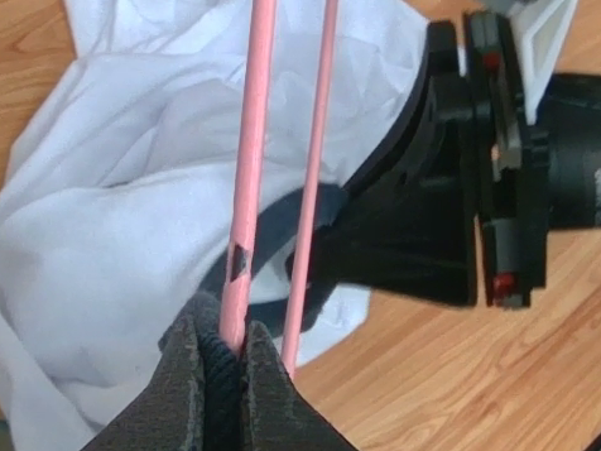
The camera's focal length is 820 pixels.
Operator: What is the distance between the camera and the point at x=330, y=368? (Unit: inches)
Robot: 18.1 in
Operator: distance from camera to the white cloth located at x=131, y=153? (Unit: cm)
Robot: 40.3 cm
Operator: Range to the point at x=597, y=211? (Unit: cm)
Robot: 29.7 cm
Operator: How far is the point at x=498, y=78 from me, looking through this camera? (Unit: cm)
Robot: 27.8 cm
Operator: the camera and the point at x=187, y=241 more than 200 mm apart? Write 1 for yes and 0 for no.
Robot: 1
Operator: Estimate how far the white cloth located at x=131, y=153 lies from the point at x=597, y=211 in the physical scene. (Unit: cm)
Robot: 21.8 cm
